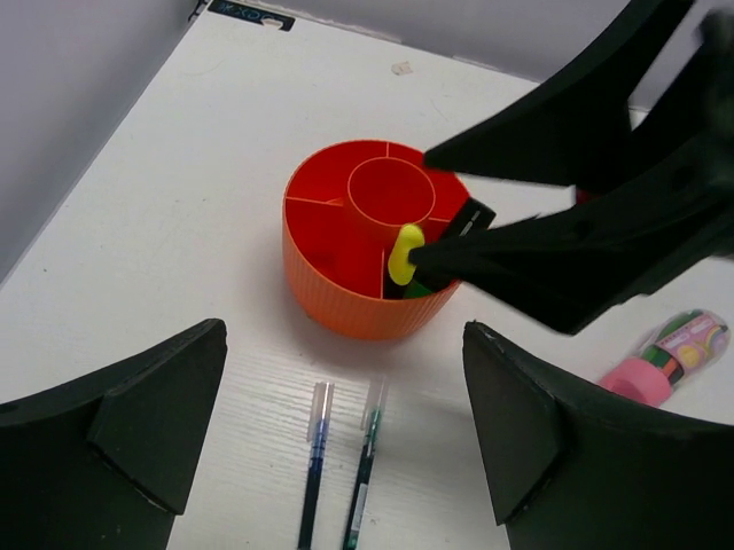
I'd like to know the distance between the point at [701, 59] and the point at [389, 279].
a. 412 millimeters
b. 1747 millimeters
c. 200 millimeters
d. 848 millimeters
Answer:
c.
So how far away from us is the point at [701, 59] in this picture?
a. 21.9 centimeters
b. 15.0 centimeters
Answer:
b.
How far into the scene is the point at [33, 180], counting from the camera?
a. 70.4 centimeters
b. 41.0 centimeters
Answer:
b.
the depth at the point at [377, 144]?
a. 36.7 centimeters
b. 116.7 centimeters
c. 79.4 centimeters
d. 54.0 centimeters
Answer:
a.
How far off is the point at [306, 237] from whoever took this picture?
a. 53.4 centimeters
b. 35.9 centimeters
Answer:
b.
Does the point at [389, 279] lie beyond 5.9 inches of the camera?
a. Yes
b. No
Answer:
a.
